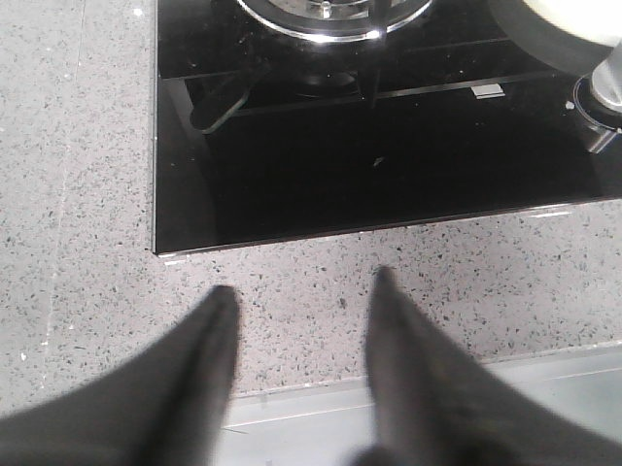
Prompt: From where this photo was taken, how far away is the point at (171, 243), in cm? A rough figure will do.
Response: Estimated at 29 centimetres.

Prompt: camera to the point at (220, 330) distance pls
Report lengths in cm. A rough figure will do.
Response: It's 10 centimetres away.

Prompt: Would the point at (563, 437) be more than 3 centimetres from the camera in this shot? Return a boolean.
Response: true

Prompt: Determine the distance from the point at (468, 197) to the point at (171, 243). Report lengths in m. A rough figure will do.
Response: ~0.19 metres

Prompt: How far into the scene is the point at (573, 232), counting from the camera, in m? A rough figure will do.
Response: About 0.29 metres from the camera.

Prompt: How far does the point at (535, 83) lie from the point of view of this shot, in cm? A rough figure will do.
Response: It's roughly 34 centimetres from the lens.

